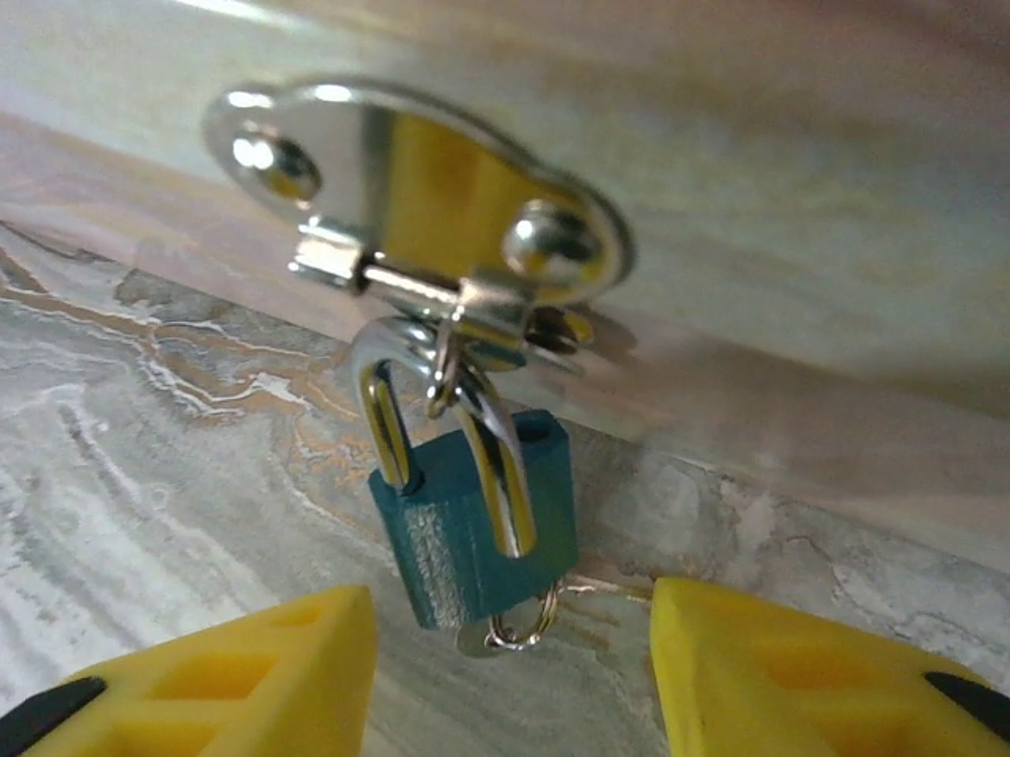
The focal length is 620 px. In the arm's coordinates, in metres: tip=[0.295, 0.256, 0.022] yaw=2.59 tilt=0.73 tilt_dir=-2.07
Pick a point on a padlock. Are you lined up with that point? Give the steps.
Padlock: at (474, 529)
Spot straight below the gripper: (514, 611)
Error right in the picture ≈ -0.005 m
Error up in the picture ≈ 0.012 m
Picture right, in the arm's axes = (cos(yaw), sin(yaw)) = (cos(2.59), sin(2.59)) = (-0.852, 0.524)
Picture up, in the arm's axes = (-sin(yaw), cos(yaw)) = (-0.524, -0.852)
Move = error right × picture right + error up × picture up = -0.005 × (-0.852, 0.524) + 0.012 × (-0.524, -0.852) = (-0.002, -0.013) m
Target = tip + move = (0.295, 0.256) + (-0.002, -0.013) = (0.293, 0.243) m
Distance to move = √((-0.002)² + (-0.013)²) = 0.013 m
Lined up (within 0.02 m)? 0.013 < 0.02, so yes
